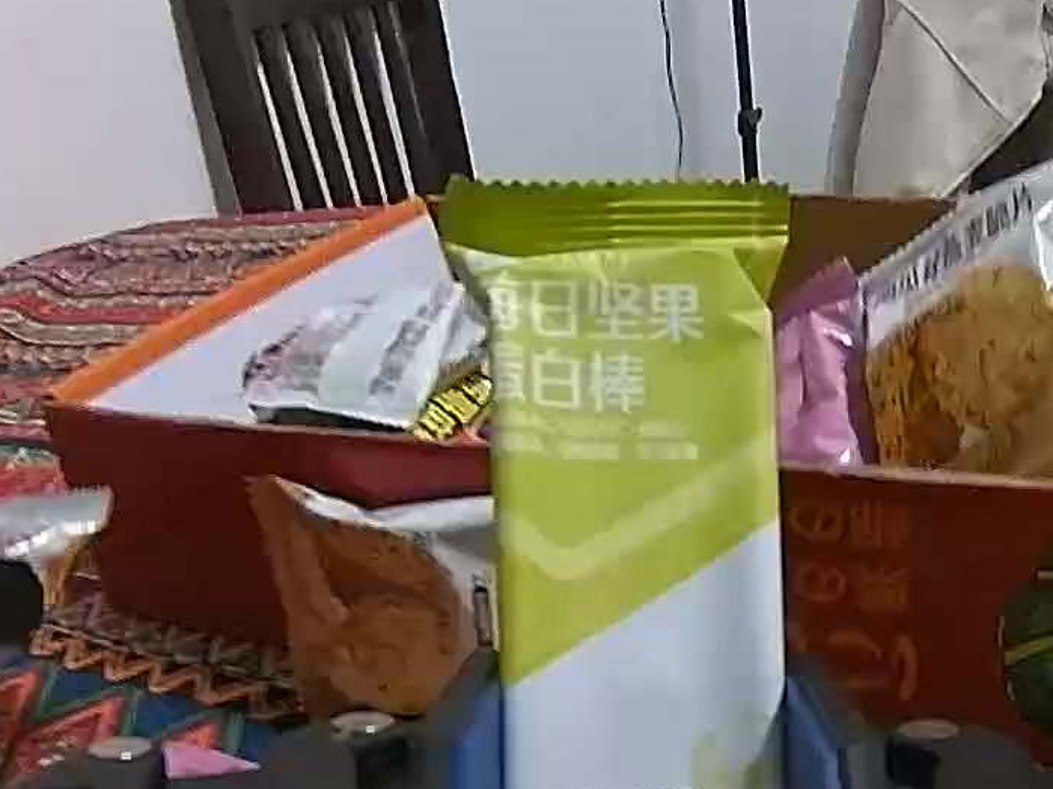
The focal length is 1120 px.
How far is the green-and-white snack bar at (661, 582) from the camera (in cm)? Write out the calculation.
Actual span ≈ 3.3 cm
Edges: (496, 588), (780, 578)
Span in pixels = sqrt((780 - 496)^2 + (588 - 578)^2) = 284 px
Distance = focal length * actual span / span in pixels = 1120 * 3.3 / 284 = 13.0 cm
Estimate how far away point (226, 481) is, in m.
0.262
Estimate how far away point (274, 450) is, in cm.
25.1
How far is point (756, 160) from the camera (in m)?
1.890
